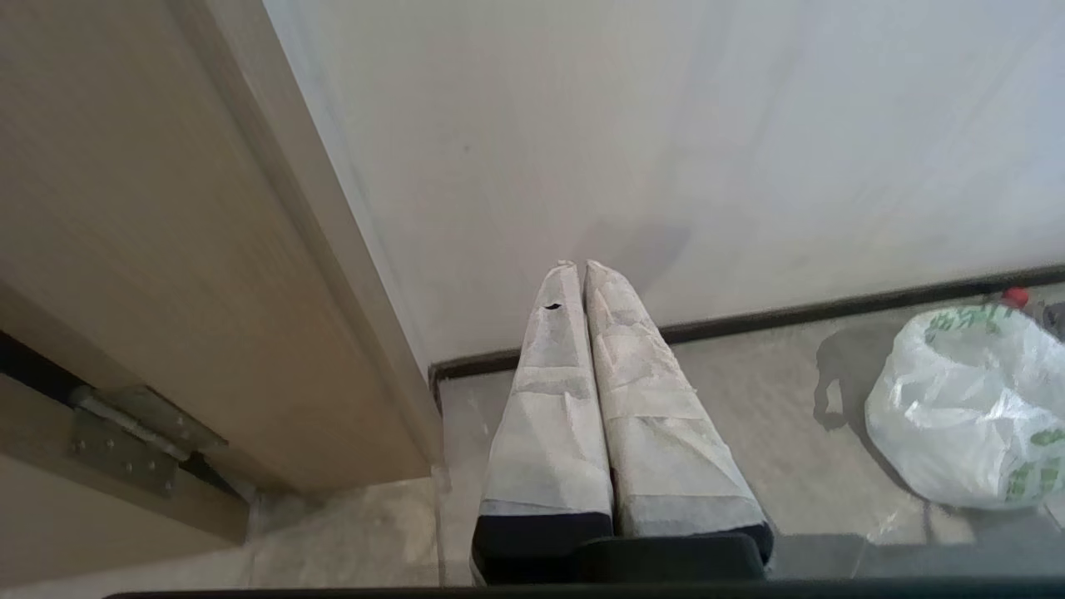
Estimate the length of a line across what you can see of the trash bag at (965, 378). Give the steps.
Physical size ≈ 26.0 cm
Edge pixels: (965, 307), (965, 506)
Size in pixels = 506 - 307 = 199 px
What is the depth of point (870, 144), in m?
0.59
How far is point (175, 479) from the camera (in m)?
0.59
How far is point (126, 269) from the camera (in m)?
0.35
